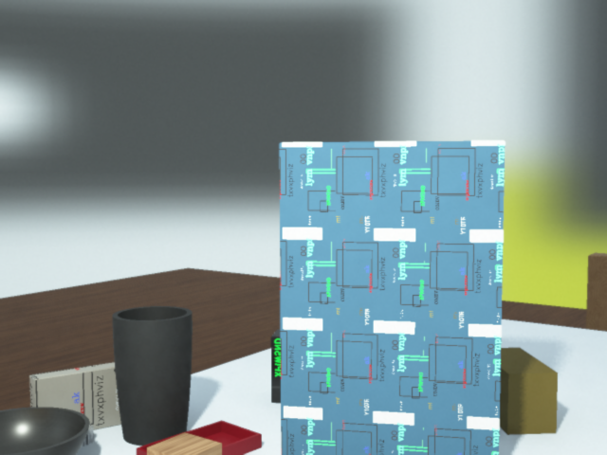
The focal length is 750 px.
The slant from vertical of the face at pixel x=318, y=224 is 0°.
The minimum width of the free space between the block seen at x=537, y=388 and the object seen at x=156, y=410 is 24 cm.
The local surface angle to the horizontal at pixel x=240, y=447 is 89°.
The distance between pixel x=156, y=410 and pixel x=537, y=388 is 28 cm.
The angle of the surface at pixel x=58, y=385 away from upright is 0°.
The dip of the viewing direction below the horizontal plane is 5°.
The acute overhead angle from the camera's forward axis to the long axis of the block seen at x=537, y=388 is 4°.
